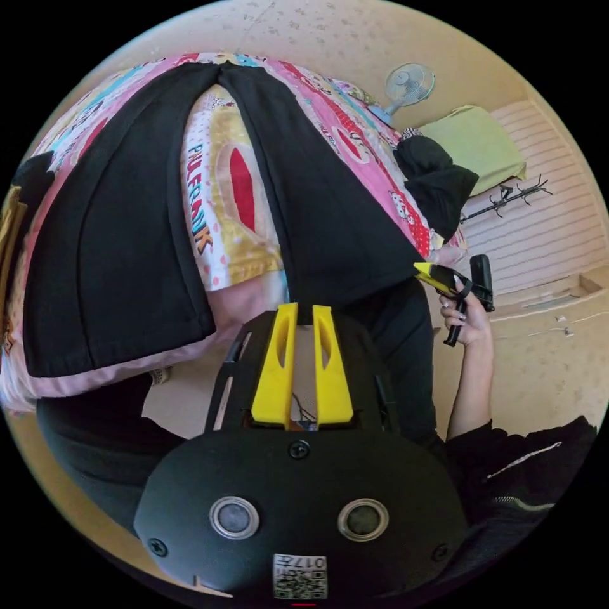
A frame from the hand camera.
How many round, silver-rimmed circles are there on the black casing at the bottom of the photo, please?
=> There are two round, silver-rimmed circles on the casing.
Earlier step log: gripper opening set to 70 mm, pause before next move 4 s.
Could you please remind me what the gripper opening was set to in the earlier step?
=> It was set to 70 mm.
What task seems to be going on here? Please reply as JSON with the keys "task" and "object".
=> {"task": "laying out or folding a garment", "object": "black trousers"}
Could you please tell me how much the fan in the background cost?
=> Sorry, the photo can't show that.
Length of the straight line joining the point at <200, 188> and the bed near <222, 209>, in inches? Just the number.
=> 2
